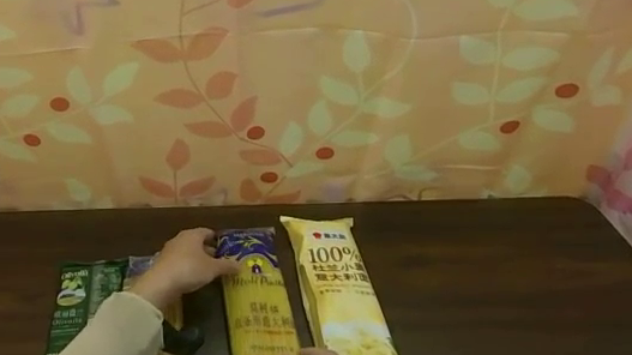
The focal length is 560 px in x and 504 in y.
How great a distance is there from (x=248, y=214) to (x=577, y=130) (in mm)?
480

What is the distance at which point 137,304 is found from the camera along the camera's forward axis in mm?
526

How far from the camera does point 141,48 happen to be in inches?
24.04

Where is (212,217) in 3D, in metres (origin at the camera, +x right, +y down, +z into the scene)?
(-0.170, 0.077, 0.954)

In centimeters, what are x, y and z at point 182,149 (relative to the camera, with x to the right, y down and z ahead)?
(-17.5, -3.8, 74.3)

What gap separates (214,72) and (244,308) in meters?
0.303

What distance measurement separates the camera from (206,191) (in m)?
0.816

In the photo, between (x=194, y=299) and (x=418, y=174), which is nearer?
(x=194, y=299)

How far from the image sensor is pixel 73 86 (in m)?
0.624

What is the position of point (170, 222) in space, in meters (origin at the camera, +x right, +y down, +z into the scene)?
(-0.233, 0.085, 0.916)

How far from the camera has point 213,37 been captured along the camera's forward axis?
619mm

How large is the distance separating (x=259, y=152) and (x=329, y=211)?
0.578ft

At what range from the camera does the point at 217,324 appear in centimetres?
68.1

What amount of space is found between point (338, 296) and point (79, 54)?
1.417 ft

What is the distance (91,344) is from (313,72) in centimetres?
41.3

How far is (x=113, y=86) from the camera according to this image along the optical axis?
2.093ft

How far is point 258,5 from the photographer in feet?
1.971

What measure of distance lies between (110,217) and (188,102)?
0.299 meters

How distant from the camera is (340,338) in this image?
0.667 m
